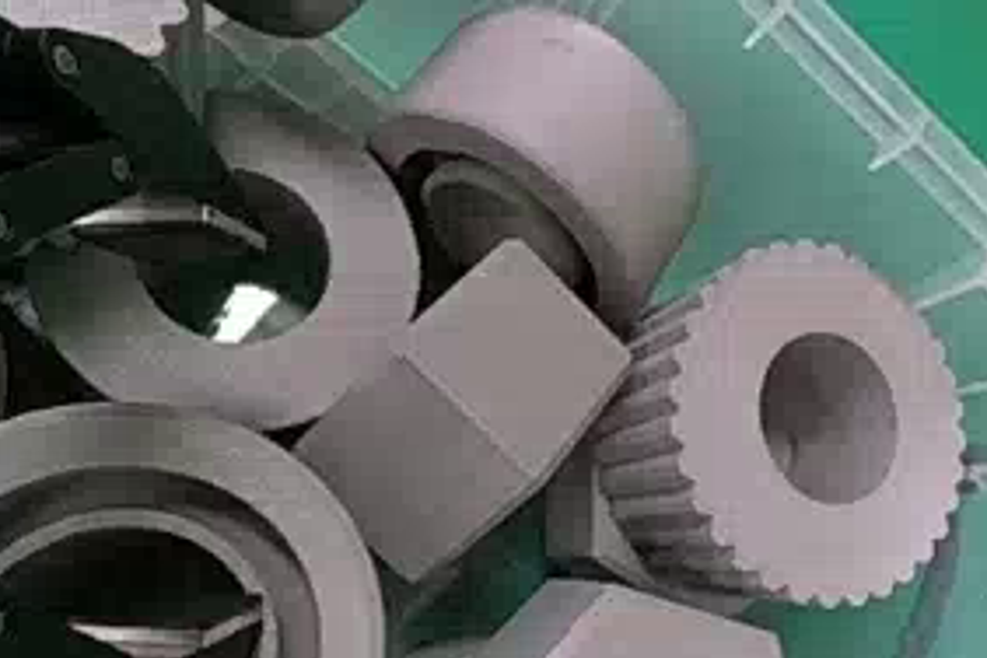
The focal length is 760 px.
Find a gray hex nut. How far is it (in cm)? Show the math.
Pixel: (442, 442)
Edges: (397, 345), (536, 484)
Apparent size = sqrt((536 - 397)^2 + (484 - 345)^2) = 197 px
Real size ≈ 4.5 cm
Distance = focal length * real size / apparent size = 760 * 4.5 / 197 = 17.4 cm
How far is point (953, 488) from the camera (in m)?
0.228
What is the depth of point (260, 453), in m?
0.174
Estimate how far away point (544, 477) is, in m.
0.186
